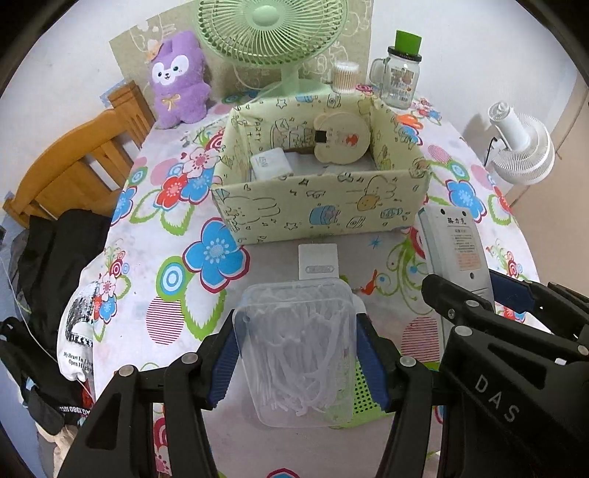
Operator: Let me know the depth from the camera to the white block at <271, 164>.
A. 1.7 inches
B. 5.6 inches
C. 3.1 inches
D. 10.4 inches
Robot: D.
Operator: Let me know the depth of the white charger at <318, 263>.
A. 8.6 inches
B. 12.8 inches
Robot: A.
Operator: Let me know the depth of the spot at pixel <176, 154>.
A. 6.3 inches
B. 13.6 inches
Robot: B.
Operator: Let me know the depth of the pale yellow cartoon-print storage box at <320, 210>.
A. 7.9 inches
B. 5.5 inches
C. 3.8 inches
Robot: A.
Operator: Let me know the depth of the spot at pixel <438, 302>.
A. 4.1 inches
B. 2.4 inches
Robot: A.
